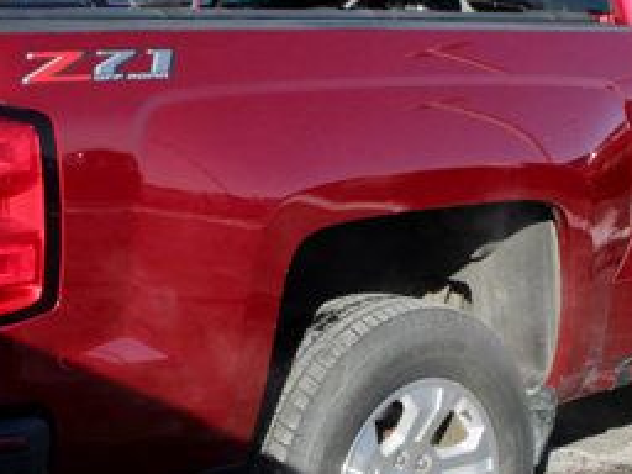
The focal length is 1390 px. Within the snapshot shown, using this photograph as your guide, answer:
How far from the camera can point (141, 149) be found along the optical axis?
2615 millimetres

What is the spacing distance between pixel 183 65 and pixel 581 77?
1236mm

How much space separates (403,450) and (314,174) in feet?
2.47

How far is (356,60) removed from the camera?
3050 millimetres

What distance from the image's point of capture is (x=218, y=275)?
9.08ft

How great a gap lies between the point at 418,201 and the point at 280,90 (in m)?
0.45

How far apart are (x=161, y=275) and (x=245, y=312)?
9.4 inches

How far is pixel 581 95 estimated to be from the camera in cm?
351

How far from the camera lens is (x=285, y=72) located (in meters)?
2.89

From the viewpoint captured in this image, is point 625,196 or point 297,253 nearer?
point 297,253

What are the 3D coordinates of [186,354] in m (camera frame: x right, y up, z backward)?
(-0.26, -0.23, -2.76)

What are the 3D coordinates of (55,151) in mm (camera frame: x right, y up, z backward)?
(-463, 151, -2490)

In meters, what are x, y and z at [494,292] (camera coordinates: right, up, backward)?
(0.48, -0.15, -3.69)

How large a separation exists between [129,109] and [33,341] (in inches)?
18.3

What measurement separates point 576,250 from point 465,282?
0.33 metres

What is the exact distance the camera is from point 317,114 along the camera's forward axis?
292 cm

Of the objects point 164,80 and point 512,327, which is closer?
point 164,80

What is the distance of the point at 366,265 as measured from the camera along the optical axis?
11.4 feet

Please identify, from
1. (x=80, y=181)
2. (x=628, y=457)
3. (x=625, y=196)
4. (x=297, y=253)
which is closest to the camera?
(x=80, y=181)

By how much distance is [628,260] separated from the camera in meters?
3.68

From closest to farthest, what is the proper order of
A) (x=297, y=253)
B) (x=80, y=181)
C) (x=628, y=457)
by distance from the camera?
1. (x=80, y=181)
2. (x=297, y=253)
3. (x=628, y=457)

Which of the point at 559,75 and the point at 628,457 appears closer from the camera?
the point at 559,75

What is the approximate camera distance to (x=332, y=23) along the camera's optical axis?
10.1ft
